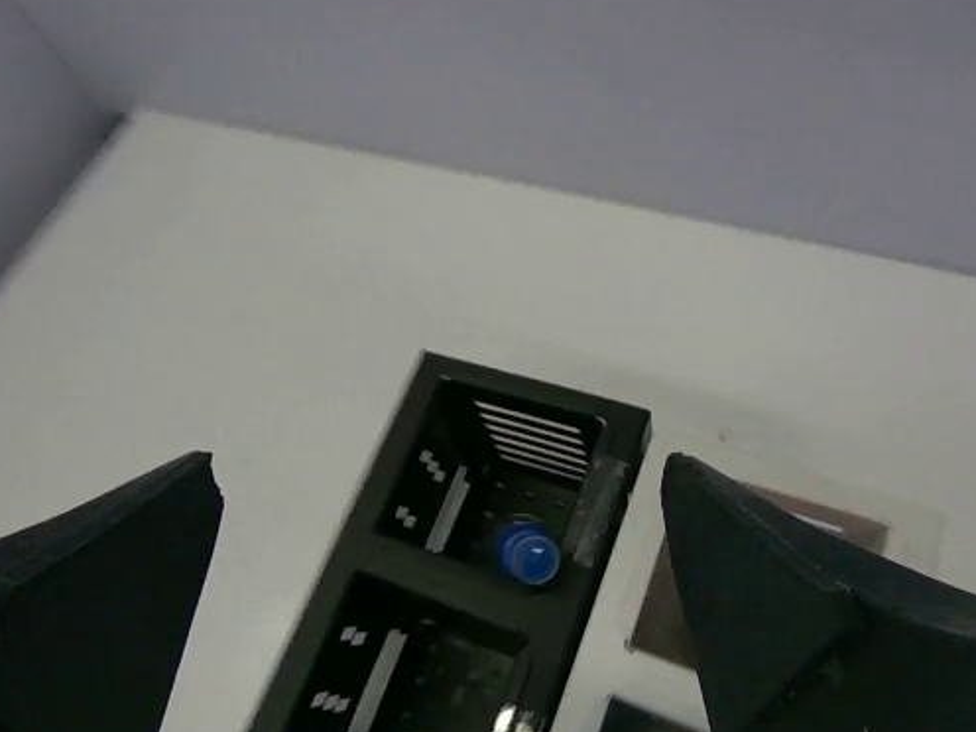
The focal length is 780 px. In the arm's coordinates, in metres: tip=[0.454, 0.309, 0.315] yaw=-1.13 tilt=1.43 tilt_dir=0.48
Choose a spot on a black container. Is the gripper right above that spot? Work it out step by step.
Black container: pixel (404, 715)
Going straight down, the gripper lands at: (557, 649)
Offset right in the image: about -0.092 m
Offset up in the image: about -0.007 m
Image right, in the arm's axes = (cos(yaw), sin(yaw)) = (cos(-1.13), sin(-1.13)) = (0.427, -0.904)
Image up, in the arm's axes = (-sin(yaw), cos(yaw)) = (0.904, 0.427)
Move = offset right * image right + offset up * image up = -0.092 * (0.427, -0.904) + (-0.007) * (0.904, 0.427) = (-0.046, 0.080) m
New position = tip + move = (0.454, 0.309) + (-0.046, 0.080) = (0.408, 0.389) m
Distance to move = sqrt((-0.046)^2 + 0.080^2) = 0.092 m
Lined up (within 0.02 m)? 0.092 >= 0.02, so no
